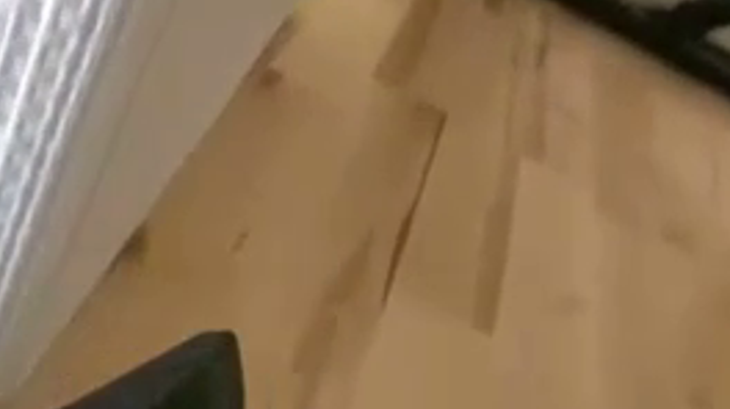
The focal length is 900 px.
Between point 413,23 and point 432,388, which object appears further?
point 413,23

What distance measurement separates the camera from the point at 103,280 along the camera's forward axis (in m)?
0.246

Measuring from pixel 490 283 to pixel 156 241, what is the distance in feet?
0.375

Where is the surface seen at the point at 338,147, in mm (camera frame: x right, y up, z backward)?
(-9, 21, -334)

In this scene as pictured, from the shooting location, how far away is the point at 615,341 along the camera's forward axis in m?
0.314

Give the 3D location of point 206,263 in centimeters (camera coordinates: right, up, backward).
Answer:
(-4.5, -1.7, -26.7)

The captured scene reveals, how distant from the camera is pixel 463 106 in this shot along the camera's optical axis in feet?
1.287

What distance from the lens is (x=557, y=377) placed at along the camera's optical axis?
0.947ft

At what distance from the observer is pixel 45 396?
21.6 centimetres

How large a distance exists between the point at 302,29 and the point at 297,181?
10.1 centimetres

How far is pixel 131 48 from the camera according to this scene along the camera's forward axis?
0.489ft

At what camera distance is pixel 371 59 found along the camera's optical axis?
389 millimetres

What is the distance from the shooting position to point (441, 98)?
1.275ft

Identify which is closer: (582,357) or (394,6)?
(582,357)

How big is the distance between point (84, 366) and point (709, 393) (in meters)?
0.212

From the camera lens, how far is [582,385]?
0.290 metres

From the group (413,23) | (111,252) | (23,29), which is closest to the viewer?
(23,29)

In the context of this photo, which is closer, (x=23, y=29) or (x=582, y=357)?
(x=23, y=29)

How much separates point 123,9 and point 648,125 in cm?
36.3

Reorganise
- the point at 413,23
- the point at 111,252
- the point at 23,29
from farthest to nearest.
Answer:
the point at 413,23 → the point at 111,252 → the point at 23,29

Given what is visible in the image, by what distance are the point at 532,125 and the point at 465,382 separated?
16.7 centimetres

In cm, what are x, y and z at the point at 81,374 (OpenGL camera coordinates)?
(-6.8, -4.1, -22.4)
